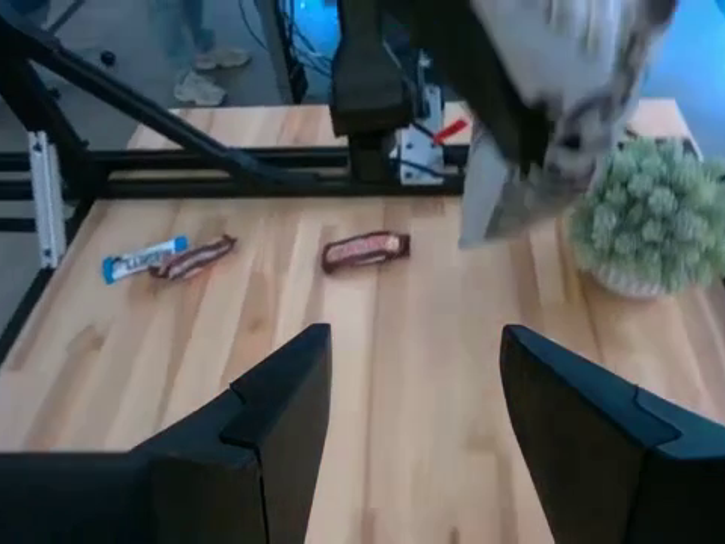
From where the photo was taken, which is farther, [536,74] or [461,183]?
[461,183]

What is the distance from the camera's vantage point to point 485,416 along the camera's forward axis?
0.426 metres

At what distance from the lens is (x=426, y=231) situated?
55.8 centimetres

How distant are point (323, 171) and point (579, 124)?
0.565m

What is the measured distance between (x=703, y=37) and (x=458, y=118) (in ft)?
7.543

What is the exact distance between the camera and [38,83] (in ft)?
1.709

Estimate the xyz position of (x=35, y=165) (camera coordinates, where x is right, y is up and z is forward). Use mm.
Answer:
(-368, 120, 564)

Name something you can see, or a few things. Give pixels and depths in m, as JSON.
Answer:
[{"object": "pot", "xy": [656, 212], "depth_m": 0.384}]

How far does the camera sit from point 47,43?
0.479 metres

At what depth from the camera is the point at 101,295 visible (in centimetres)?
54.8

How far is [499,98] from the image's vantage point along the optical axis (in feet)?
0.269

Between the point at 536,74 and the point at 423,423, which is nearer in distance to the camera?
the point at 536,74

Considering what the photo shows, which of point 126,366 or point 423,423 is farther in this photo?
point 126,366

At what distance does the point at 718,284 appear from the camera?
1.571ft

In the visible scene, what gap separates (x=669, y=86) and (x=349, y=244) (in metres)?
2.124

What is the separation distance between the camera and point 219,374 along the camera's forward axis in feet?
1.562

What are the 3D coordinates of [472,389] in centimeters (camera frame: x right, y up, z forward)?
(9.9, -10.5, 44.1)

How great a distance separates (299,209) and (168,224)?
0.160 metres
